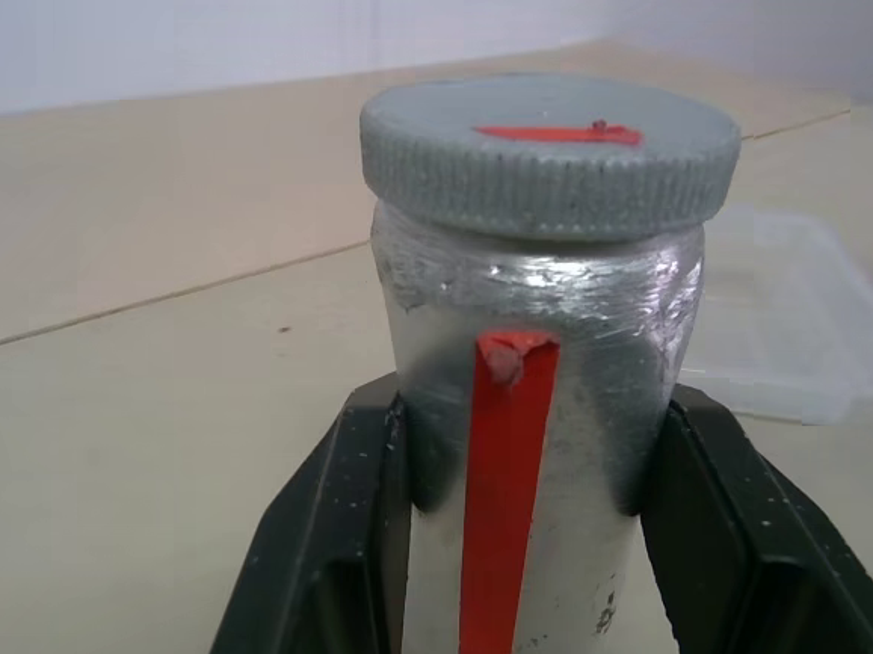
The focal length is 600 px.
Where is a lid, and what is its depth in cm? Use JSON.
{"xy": [552, 171], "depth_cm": 5.9}
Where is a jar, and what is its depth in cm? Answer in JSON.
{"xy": [546, 203], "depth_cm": 6.0}
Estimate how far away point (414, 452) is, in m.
0.084
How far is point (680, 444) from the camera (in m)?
0.076
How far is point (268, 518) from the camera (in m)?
0.065
